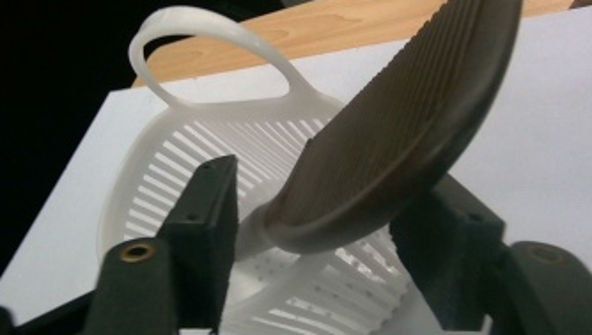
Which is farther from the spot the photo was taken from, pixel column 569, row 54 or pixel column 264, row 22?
pixel column 264, row 22

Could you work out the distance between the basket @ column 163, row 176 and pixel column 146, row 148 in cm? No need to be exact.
2 cm

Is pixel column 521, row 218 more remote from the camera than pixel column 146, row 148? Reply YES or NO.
NO

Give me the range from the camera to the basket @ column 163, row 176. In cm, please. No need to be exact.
22 cm

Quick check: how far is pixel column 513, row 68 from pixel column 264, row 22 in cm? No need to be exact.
29 cm

